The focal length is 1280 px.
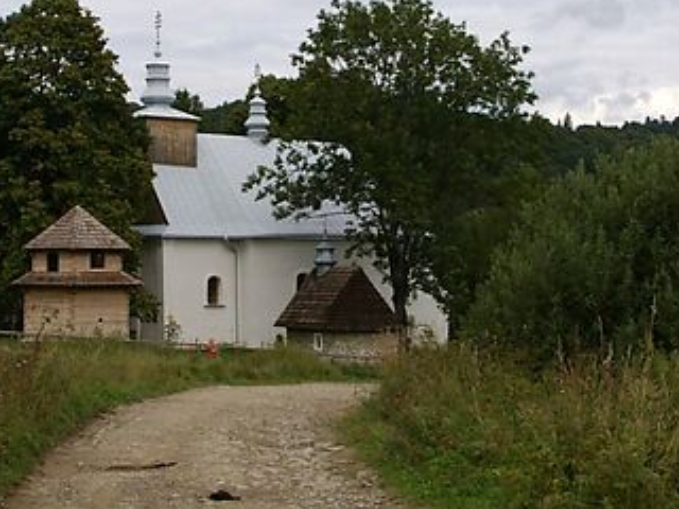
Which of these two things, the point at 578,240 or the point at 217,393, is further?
the point at 217,393

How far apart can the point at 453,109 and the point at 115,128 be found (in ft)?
33.5

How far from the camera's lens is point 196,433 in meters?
15.2

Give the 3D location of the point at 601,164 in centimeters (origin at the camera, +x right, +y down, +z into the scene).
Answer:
(324, -113, 1629)

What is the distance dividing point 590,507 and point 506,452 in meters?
2.22

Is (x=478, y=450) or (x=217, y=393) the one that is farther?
(x=217, y=393)

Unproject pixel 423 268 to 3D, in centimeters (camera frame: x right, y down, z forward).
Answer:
(260, 42, 4061)

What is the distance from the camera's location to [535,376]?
14266 mm

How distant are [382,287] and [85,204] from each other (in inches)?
481

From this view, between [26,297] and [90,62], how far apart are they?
9.26m

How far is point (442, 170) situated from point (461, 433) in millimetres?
28438

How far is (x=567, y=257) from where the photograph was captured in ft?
48.6

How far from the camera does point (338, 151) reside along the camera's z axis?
39661 millimetres

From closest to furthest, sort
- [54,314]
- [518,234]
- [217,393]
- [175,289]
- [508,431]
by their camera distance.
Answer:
[508,431] → [518,234] → [217,393] → [54,314] → [175,289]

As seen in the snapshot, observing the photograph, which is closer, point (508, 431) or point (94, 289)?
point (508, 431)

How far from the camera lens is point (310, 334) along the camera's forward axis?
40.2 metres

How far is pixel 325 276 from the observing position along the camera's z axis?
41.3 meters

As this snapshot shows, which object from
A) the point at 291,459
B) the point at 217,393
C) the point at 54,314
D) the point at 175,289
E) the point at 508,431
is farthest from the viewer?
the point at 175,289

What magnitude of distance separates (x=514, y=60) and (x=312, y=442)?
85.0 ft

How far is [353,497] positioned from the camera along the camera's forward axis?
11.1m

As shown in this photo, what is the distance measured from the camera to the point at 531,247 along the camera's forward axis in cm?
1529

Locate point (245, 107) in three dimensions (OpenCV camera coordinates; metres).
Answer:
(-4.77, -7.47, 64.62)

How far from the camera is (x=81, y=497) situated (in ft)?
35.7
